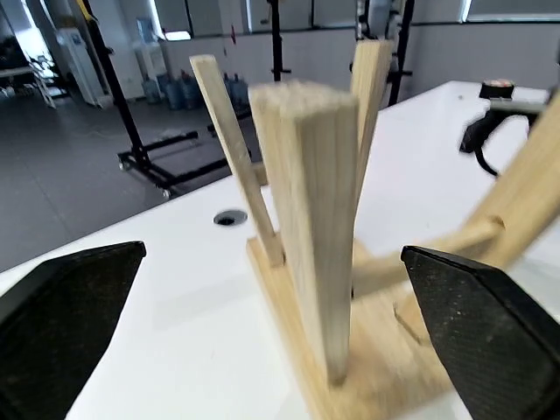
<question>How far off is the spot at x=58, y=303 from whoever took this picture, in cm?</question>
<answer>6.2 cm.</answer>
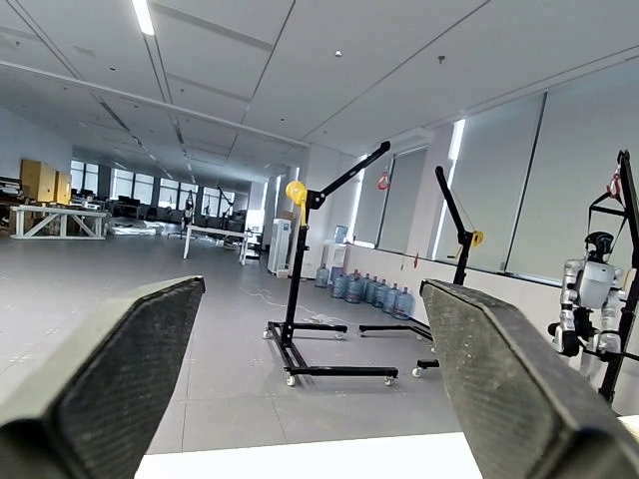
<question>How far off is the spot at x=508, y=462 from whoever took this picture, in cm?</question>
<answer>6.1 cm.</answer>
